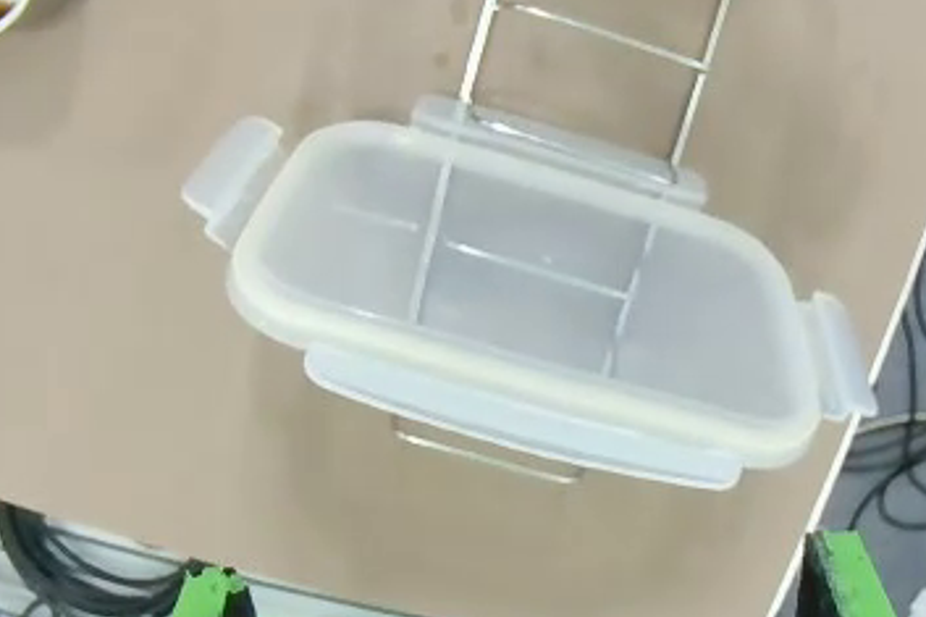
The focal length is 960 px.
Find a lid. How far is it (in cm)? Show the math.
Position in the image: (494, 295)
Edges: (197, 208), (871, 401)
Apparent span = √((871 − 197)² + (401 − 208)²) = 701 px
Physical span ≈ 22.2 cm
Distance = focal length × physical span ÷ apparent span = 960 × 22.2 ÷ 701 = 30.4 cm
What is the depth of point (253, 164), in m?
0.299
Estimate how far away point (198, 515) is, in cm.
44.6
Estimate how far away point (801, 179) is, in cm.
39.5
